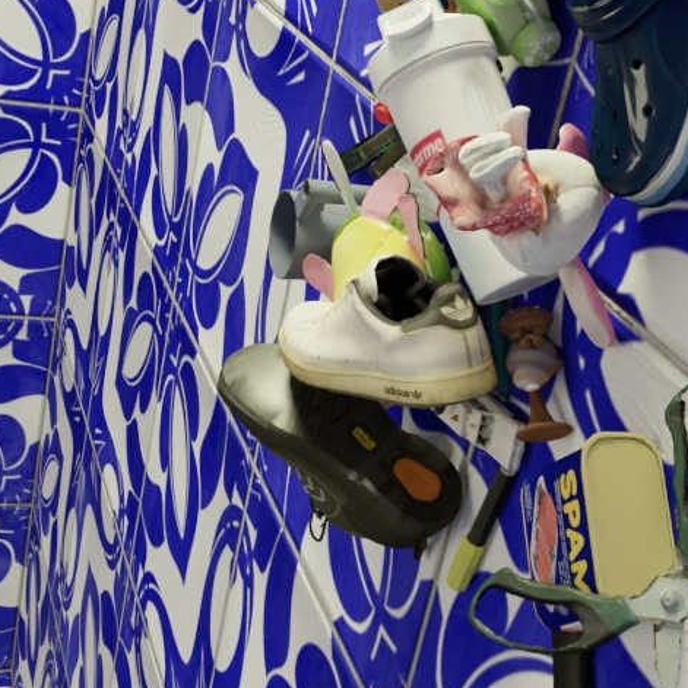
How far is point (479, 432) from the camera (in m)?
1.017
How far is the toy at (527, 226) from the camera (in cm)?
85.2
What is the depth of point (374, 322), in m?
0.983
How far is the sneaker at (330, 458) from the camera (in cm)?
116.0
